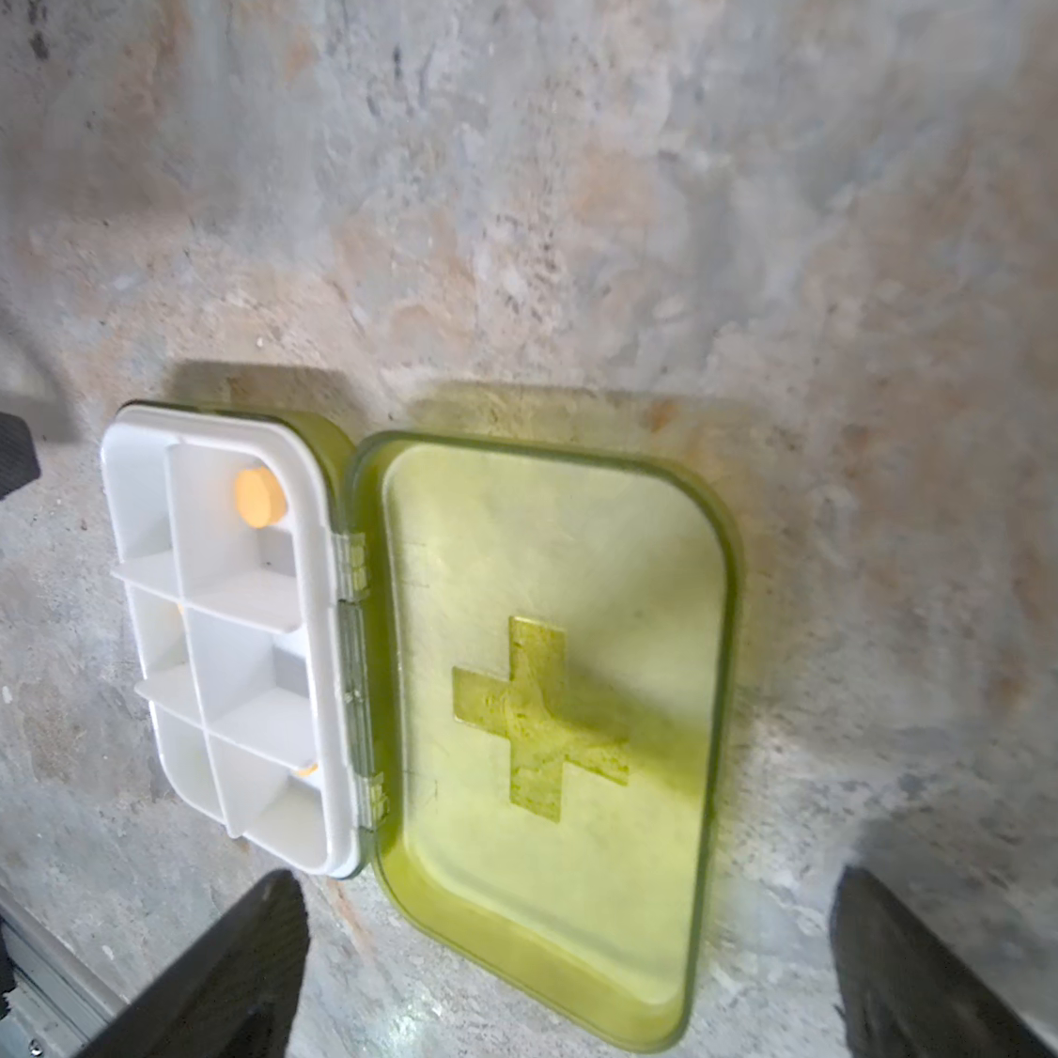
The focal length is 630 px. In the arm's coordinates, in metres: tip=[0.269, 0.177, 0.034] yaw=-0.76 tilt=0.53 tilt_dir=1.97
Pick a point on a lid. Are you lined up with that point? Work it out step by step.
Lid: at (543, 602)
Spot straight below the gripper: (621, 805)
Error right in the picture ≈ -0.015 m
Error up in the picture ≈ 0.034 m
Picture right, in the arm's axes = (cos(yaw), sin(yaw)) = (cos(-0.76), sin(-0.76)) = (0.725, -0.689)
Picture up, in the arm's axes = (-sin(yaw), cos(yaw)) = (0.689, 0.725)
Move = error right · picture right + error up · picture up = -0.015 · (0.725, -0.689) + 0.034 · (0.689, 0.725) = (0.013, 0.035) m
Goal = tip + move = (0.269, 0.177) + (0.013, 0.035) = (0.282, 0.212) m
Length of the move = √(0.013² + 0.035²) = 0.037 m
Lined up (within 0.02 m)? 0.037 ≥ 0.02, so no
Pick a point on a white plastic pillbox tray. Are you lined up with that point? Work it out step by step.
White plastic pillbox tray: at (230, 590)
Spot straight below the gripper: (621, 805)
Error right in the picture ≈ -0.088 m
Error up in the picture ≈ 0.027 m
Picture right, in the arm's axes = (cos(yaw), sin(yaw)) = (cos(-0.76), sin(-0.76)) = (0.725, -0.689)
Picture up, in the arm's axes = (-sin(yaw), cos(yaw)) = (0.689, 0.725)
Move = error right · picture right + error up · picture up = -0.088 · (0.725, -0.689) + 0.027 · (0.689, 0.725) = (-0.045, 0.080) m
Goal = tip + move = (0.269, 0.177) + (-0.045, 0.080) = (0.224, 0.257) m
Length of the move = √((-0.045)² + 0.080²) = 0.092 m
Lined up (within 0.02 m)? 0.092 ≥ 0.02, so no
